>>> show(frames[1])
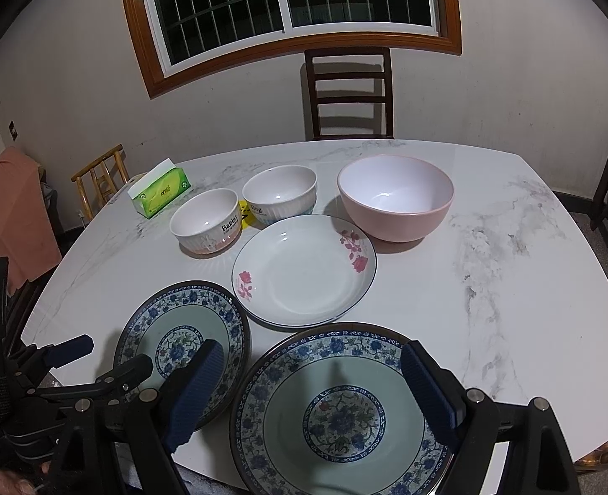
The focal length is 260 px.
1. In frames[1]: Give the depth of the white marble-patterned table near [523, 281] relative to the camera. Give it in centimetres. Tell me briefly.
24.9 centimeters from the camera.
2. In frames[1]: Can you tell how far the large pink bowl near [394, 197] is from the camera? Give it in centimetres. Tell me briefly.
Estimated at 37.4 centimeters.
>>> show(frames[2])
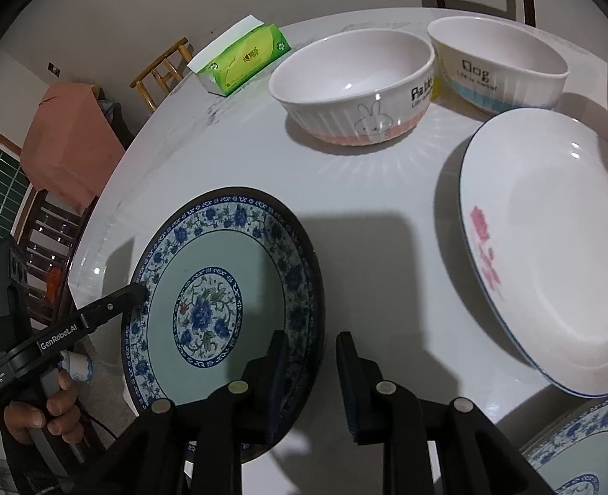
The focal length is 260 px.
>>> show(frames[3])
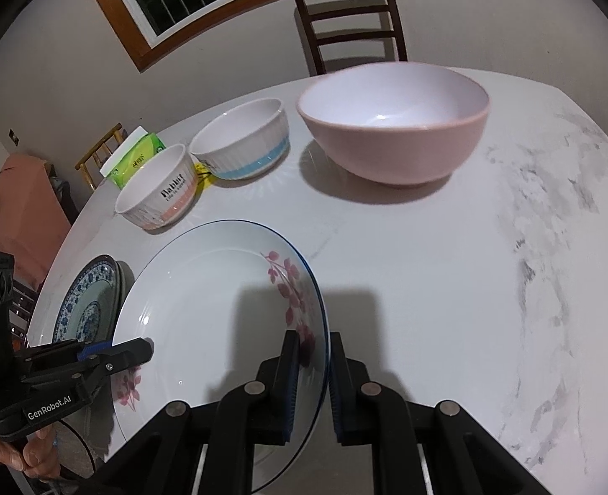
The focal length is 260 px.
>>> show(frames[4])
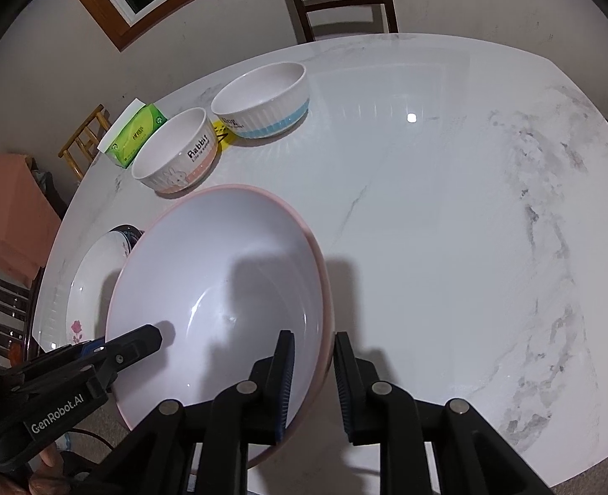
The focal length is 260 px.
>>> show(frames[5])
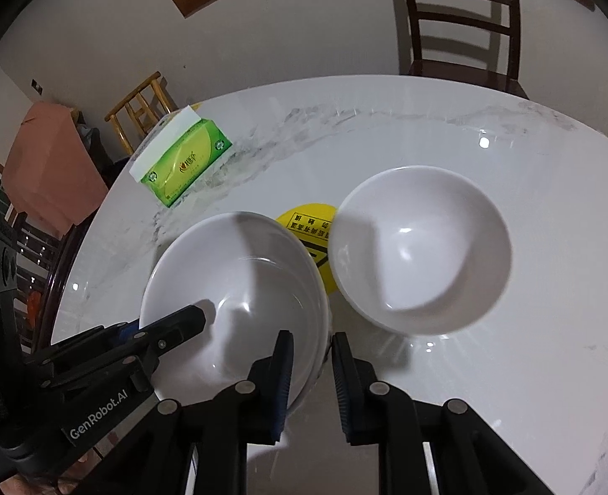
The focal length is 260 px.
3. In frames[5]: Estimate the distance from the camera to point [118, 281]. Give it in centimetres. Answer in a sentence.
I'd say 32.4 centimeters.
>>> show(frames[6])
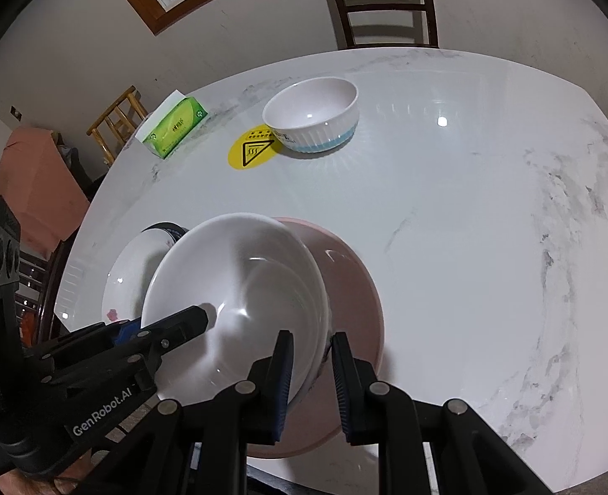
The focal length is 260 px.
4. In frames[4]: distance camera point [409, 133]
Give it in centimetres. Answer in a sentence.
It's about 22.8 centimeters away.
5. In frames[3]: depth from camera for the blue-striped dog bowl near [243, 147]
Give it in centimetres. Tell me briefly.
22.5 centimeters, roughly.
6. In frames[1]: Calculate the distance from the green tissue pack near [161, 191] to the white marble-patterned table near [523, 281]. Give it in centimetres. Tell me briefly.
Approximately 69.3 centimeters.
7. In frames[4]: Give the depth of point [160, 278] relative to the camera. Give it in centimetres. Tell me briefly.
Close to 16.0 centimeters.
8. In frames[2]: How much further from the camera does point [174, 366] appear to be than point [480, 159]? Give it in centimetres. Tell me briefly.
5.3 centimeters behind.
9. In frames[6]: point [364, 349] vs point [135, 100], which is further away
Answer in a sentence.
It would be point [135, 100].
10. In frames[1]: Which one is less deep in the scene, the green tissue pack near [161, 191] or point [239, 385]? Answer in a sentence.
Pretty sure it's point [239, 385].
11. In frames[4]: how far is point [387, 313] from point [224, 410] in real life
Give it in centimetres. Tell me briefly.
About 12.9 centimeters apart.
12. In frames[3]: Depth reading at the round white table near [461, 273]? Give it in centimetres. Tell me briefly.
Depth: 14.7 centimeters.
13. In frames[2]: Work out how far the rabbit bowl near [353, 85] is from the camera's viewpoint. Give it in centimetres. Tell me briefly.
18.5 centimeters or so.
